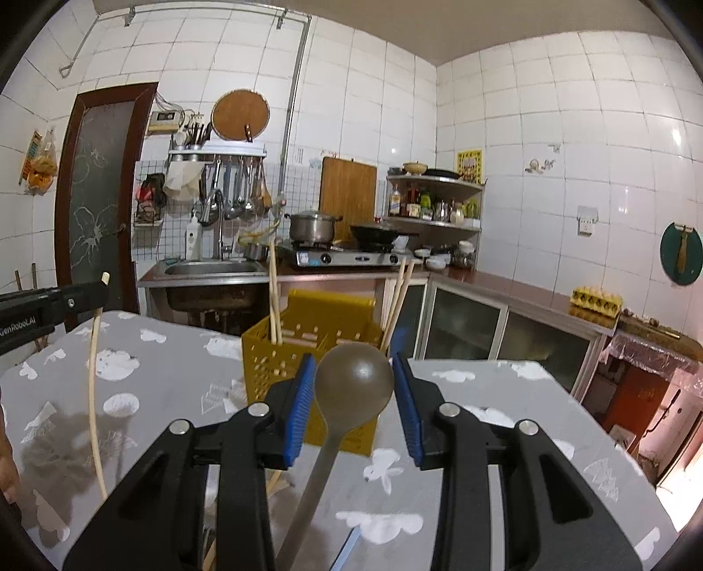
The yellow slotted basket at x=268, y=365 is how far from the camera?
0.9 feet.
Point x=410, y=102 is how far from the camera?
6.2 feet.
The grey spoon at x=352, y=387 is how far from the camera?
0.4 feet.
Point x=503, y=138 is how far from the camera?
5.1 feet.
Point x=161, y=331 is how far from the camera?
1.5 feet.
